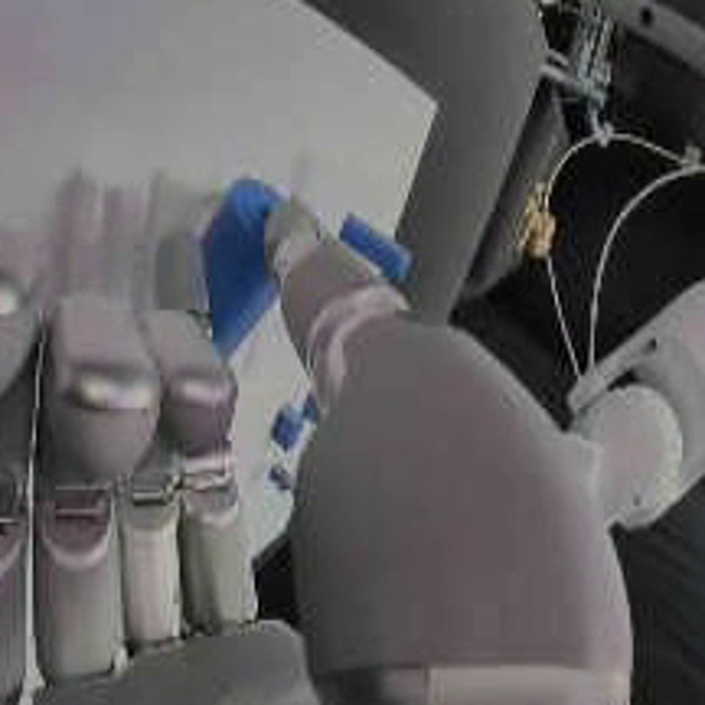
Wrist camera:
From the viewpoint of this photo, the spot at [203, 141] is 14.9 cm away.
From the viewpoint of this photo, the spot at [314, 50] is 18.0 cm away.
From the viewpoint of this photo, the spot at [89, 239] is 12.5 cm away.
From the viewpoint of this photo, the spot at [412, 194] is 35.6 cm away.
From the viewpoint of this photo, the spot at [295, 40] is 16.7 cm away.
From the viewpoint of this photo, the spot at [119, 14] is 10.1 cm away.
